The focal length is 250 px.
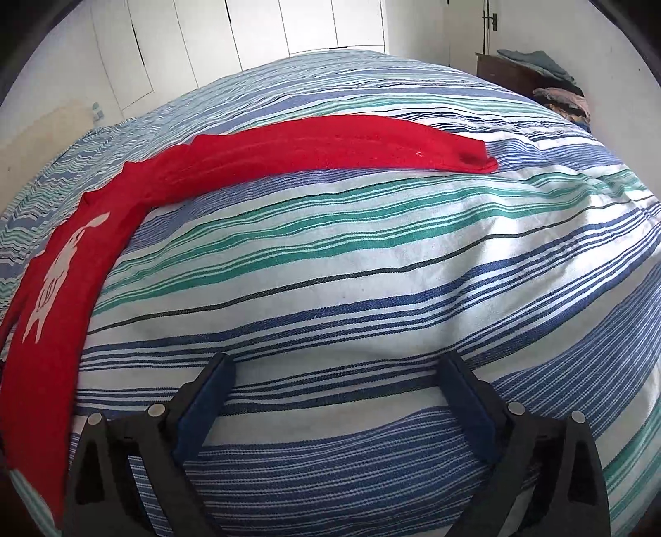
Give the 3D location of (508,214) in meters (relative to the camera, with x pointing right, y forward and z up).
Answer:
(0.107, 0.126, 0.043)

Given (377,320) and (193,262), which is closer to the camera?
(377,320)

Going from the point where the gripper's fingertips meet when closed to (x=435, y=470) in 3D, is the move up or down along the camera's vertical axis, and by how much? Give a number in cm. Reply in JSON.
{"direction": "down", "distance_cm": 2.7}

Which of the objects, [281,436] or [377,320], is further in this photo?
[377,320]

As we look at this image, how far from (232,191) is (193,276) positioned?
8.0 cm

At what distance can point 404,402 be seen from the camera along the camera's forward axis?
3.34 inches

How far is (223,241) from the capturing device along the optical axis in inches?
5.40

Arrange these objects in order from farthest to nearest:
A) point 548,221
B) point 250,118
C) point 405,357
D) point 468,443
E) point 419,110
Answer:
point 250,118 > point 419,110 > point 548,221 > point 405,357 > point 468,443

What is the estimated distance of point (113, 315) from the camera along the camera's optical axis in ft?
0.40

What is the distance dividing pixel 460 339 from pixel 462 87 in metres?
0.45

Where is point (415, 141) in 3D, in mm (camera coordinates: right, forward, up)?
(68, 180, 118)

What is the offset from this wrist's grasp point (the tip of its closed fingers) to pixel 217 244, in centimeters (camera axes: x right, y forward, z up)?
(-6.8, 0.8, 6.0)

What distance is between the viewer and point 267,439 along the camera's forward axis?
80mm

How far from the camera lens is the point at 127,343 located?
0.357 feet

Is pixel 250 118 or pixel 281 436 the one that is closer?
pixel 281 436

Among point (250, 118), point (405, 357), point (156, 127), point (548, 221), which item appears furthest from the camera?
point (156, 127)

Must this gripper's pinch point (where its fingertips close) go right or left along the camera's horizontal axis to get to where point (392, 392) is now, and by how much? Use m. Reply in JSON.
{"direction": "right", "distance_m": 0.021}

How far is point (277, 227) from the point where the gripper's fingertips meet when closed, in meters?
0.07

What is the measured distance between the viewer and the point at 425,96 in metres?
0.27

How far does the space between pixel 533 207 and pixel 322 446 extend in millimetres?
185

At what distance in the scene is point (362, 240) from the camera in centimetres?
12.5

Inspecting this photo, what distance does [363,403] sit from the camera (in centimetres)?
8.6

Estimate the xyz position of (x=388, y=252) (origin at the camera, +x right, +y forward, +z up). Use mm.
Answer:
(27, 120, 15)

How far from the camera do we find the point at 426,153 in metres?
0.17

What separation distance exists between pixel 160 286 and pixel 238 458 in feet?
0.36

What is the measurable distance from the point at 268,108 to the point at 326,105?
98mm

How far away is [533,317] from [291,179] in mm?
168
